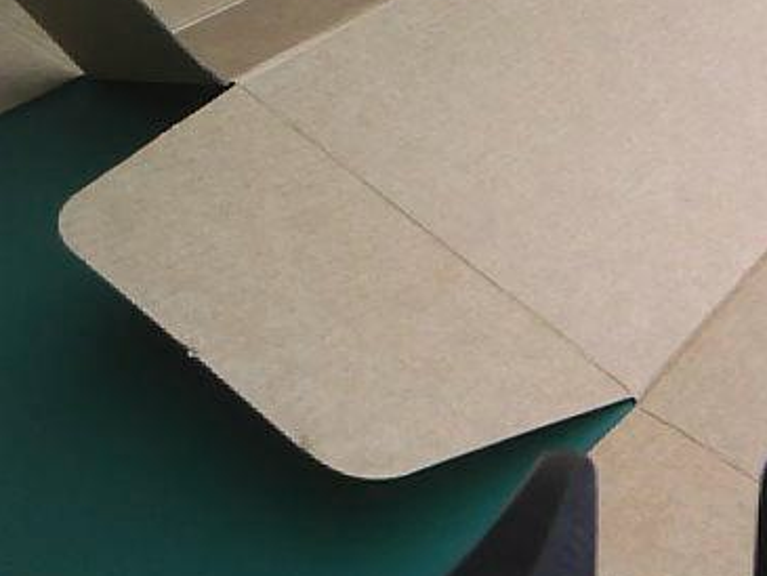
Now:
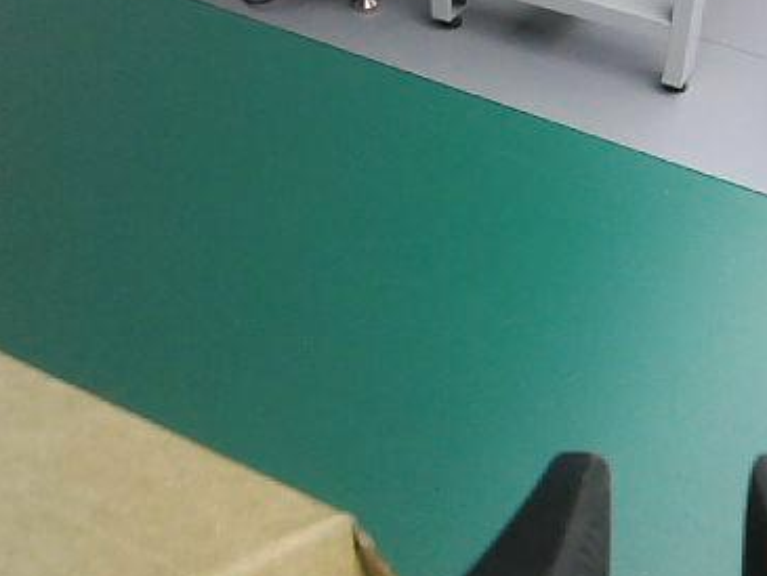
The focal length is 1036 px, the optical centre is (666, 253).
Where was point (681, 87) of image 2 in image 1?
out of view
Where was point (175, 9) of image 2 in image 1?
out of view
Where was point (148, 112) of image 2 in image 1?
out of view
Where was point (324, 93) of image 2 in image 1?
out of view
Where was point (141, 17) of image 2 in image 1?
out of view
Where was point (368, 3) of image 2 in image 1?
out of view
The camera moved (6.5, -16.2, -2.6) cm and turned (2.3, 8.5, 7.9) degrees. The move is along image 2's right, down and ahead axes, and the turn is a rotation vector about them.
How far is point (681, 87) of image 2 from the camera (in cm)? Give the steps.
In image 1: out of view, so can't triangulate
Depth by eye ≈ 200.7 cm
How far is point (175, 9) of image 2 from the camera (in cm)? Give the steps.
In image 1: out of view, so can't triangulate
Depth by eye ≈ 81.3 cm
